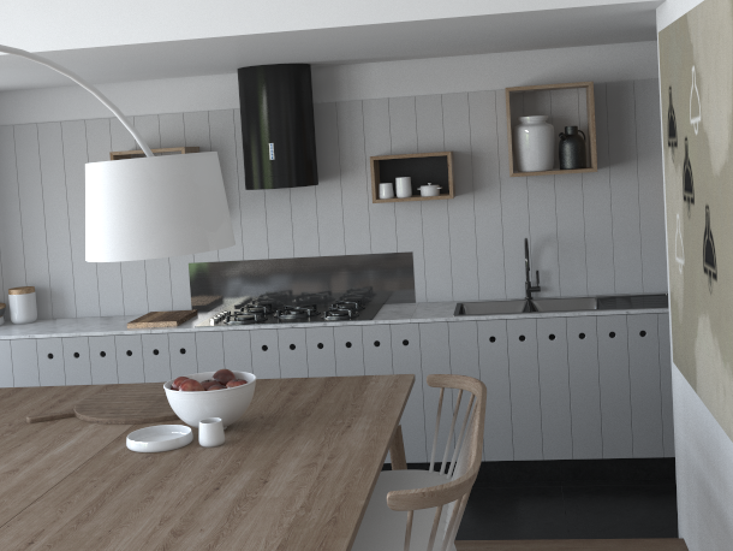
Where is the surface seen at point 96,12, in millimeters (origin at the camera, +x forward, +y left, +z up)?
(4285, 1109, 1076)

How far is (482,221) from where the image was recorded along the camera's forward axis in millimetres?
6081

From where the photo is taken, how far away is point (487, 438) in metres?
5.66

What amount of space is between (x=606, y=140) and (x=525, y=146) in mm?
516

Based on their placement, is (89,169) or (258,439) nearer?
(89,169)

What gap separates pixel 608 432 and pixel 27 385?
3185mm

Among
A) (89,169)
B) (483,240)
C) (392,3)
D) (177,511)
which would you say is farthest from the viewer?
(483,240)

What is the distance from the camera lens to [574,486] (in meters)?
5.54

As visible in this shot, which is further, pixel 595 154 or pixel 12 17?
pixel 595 154

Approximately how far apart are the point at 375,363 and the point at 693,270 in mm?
2533

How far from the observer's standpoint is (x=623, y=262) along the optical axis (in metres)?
6.01

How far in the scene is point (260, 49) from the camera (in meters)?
4.88

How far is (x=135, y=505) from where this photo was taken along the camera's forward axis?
2888 millimetres

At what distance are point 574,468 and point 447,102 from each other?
83.6 inches

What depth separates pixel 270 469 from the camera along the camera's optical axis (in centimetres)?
313

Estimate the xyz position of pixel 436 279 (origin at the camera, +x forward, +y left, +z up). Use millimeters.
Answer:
(6159, -406, -22)

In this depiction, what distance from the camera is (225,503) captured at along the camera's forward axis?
9.38 feet

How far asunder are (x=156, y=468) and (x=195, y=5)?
6.39 feet

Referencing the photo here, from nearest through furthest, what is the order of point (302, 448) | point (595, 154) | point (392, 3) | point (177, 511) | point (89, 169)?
point (177, 511) < point (89, 169) < point (302, 448) < point (392, 3) < point (595, 154)

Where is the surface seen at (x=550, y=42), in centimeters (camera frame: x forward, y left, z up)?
(553, -96, 122)

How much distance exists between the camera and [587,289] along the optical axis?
6.05m

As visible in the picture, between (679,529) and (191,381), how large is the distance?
7.34 feet

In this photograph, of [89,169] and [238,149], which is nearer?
[89,169]
